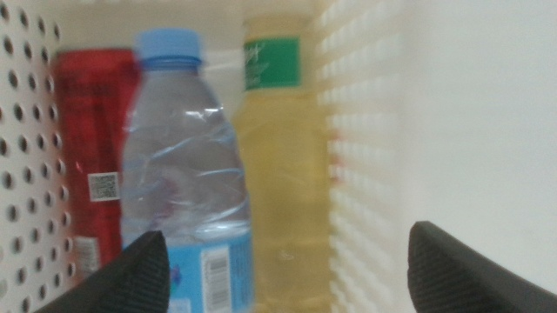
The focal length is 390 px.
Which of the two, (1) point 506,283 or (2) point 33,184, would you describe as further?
(2) point 33,184

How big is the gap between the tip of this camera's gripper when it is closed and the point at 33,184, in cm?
15.5

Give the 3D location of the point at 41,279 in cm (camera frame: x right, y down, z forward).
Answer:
(-12.4, 6.4, 20.7)

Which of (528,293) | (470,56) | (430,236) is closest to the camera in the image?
(528,293)

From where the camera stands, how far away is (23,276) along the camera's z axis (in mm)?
193

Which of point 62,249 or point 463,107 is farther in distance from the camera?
point 463,107

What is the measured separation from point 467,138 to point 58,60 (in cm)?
27.6

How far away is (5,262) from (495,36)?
1.083 ft

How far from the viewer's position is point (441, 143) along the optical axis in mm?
289

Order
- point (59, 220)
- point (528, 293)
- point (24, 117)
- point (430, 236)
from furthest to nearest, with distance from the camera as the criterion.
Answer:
point (59, 220)
point (24, 117)
point (430, 236)
point (528, 293)

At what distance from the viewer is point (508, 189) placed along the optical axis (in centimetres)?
29.4

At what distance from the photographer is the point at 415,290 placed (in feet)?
0.380

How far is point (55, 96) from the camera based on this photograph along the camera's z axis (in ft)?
0.745

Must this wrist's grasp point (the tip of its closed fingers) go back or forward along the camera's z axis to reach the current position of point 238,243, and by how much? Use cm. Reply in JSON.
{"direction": "forward", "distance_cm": 7.7}

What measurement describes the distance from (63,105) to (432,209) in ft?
0.833

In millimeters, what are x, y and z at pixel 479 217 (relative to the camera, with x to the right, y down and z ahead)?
(149, 45, 293)

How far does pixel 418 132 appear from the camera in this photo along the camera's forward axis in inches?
11.29

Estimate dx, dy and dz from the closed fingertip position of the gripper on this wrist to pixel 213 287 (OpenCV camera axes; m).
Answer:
(-0.035, 0.032, 0.071)

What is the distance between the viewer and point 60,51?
0.758 feet

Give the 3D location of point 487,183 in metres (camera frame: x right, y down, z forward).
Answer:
(0.155, 0.019, 0.293)

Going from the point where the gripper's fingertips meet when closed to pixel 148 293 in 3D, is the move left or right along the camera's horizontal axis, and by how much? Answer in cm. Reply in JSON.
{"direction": "left", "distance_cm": 3.7}

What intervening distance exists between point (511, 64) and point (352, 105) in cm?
12.1

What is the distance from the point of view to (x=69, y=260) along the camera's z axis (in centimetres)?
23.3

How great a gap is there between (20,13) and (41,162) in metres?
0.076

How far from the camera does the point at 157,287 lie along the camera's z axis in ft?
0.360

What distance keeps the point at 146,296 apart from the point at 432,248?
75mm

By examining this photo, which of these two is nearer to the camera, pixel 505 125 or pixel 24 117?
pixel 24 117
